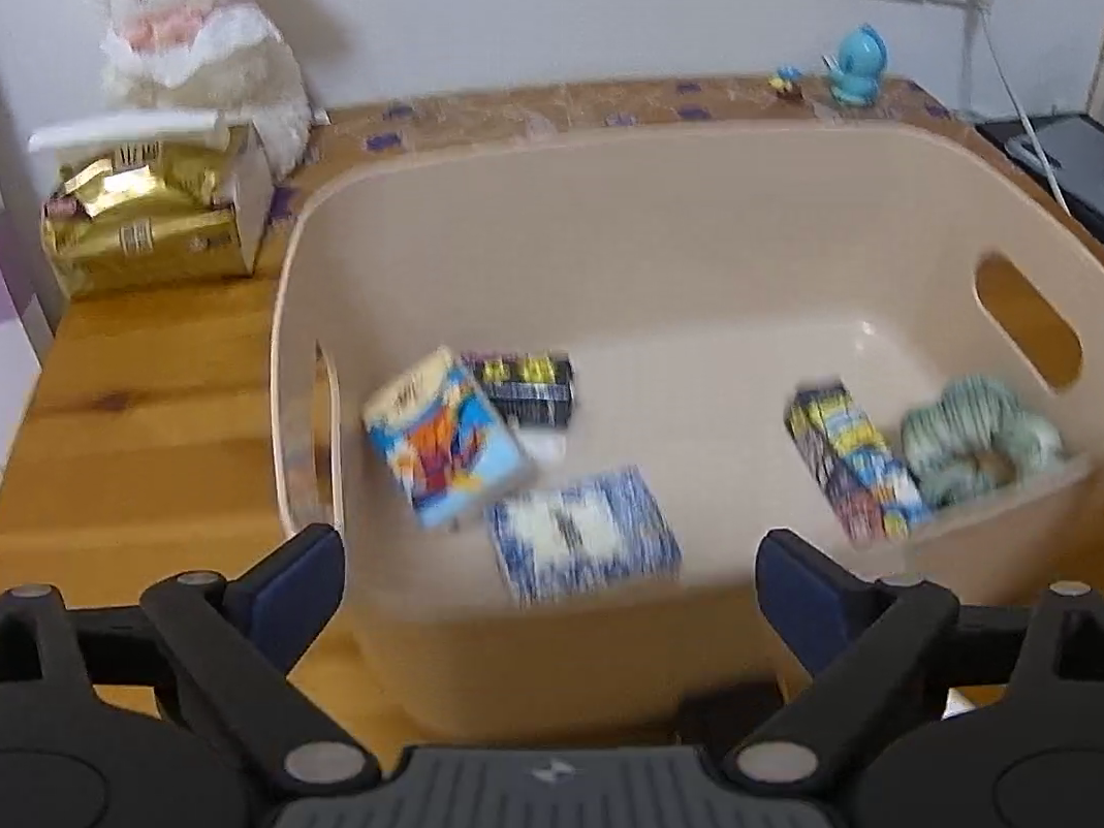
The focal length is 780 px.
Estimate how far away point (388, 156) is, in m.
0.545
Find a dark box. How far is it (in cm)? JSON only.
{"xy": [527, 388], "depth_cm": 33.3}
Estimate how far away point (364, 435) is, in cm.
30.7
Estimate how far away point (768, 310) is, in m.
0.379
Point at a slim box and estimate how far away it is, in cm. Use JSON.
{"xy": [852, 460], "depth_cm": 29.9}
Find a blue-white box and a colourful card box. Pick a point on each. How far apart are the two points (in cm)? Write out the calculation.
Blue-white box: at (584, 535), depth ≈ 27.6 cm
Colourful card box: at (446, 440), depth ≈ 29.7 cm
Offset across the image ≈ 6.2 cm
Depth offset = 29.7 − 27.6 = 2.1 cm
Total distance = √(offset across the image² + depth offset²) = √(6.2² + 2.1²) = 6.5 cm
